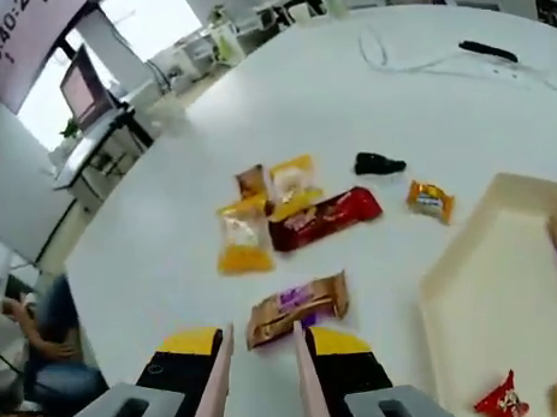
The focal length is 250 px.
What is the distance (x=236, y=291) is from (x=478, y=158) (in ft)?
0.85

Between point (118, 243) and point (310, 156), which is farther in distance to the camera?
point (118, 243)

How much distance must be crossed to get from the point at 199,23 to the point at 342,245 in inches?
220.25

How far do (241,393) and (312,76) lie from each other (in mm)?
478

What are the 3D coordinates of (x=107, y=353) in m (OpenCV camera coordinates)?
(-0.204, 0.177, 0.219)

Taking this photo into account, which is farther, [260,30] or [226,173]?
[260,30]

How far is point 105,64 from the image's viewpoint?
10.031 feet

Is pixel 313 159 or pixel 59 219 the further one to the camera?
pixel 59 219

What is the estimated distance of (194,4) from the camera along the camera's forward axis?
373.3 centimetres

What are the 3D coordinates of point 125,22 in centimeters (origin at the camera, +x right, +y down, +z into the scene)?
(-269.2, -341.0, 304.4)

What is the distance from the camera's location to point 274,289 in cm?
19.9

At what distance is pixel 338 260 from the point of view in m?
0.19

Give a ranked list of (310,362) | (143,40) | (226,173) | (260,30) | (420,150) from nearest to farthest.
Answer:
(310,362) → (420,150) → (226,173) → (260,30) → (143,40)

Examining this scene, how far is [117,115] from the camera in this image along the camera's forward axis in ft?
1.80

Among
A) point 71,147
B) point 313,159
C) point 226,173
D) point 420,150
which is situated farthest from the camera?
point 71,147

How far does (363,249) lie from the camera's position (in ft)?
0.62

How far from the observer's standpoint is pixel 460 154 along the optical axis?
19.8 centimetres

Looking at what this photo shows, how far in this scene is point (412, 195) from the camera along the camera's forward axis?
188mm

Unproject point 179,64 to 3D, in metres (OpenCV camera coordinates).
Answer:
(-1.739, -2.619, 3.810)

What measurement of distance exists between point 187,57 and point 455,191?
4614mm

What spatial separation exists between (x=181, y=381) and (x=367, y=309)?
13.8 cm

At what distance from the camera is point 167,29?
363.8cm

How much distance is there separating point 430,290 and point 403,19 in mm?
710
